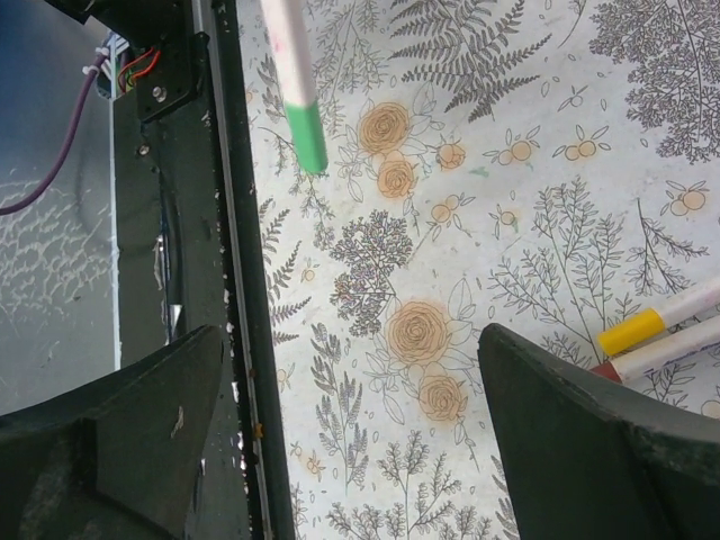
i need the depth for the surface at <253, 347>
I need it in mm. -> 358 millimetres
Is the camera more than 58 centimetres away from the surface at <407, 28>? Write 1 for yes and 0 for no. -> 0
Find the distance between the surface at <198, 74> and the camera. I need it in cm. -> 44.2 centimetres
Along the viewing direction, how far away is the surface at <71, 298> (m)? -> 0.460 metres
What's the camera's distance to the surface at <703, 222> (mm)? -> 249 millimetres
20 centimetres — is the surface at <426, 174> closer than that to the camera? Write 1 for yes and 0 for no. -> 0
